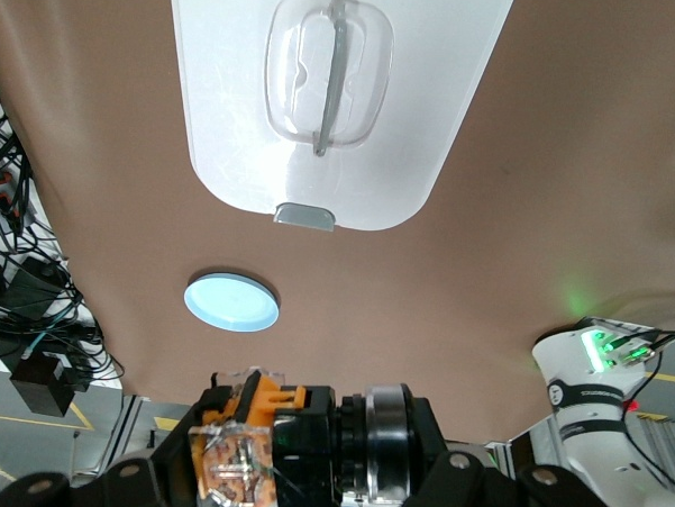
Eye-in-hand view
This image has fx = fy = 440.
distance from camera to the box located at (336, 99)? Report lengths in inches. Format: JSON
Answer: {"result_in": 14.0}
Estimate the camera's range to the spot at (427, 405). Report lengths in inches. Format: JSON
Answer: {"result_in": 5.8}
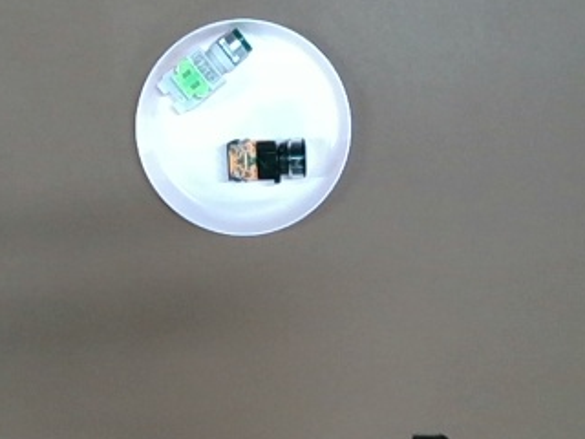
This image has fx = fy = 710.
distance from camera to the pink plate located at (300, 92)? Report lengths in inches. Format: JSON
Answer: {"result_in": 24.2}
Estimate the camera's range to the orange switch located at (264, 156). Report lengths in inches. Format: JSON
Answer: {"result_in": 24.2}
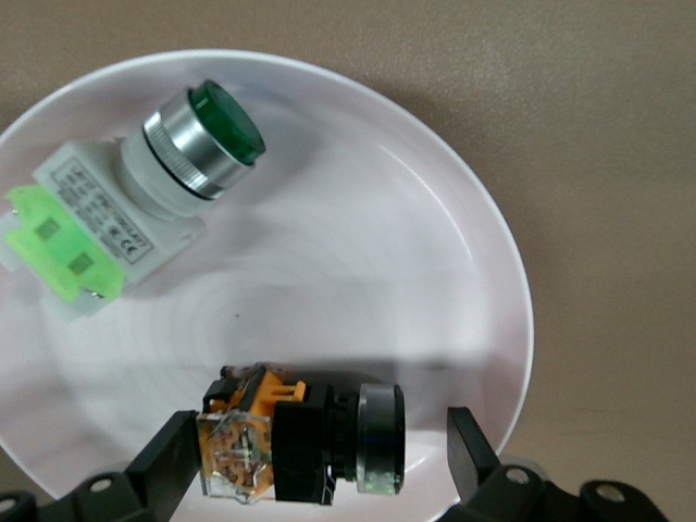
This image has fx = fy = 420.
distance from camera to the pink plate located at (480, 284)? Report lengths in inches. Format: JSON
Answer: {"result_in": 5.5}
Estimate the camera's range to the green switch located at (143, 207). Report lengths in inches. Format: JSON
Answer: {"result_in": 4.3}
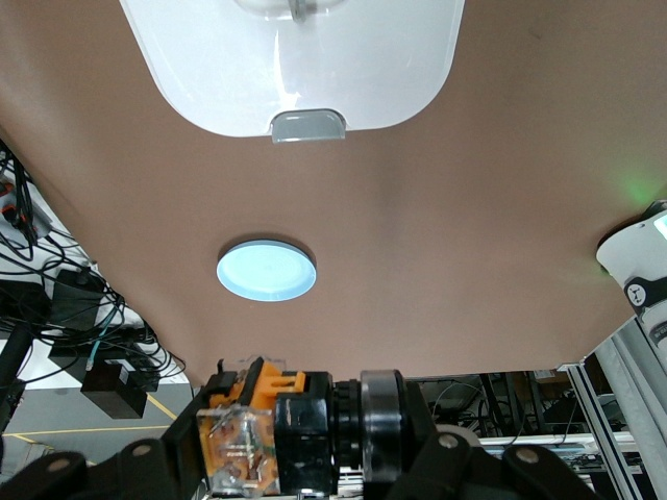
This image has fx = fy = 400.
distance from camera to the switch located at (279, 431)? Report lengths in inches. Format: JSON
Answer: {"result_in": 4.8}
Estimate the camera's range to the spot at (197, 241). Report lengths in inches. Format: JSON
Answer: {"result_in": 27.8}
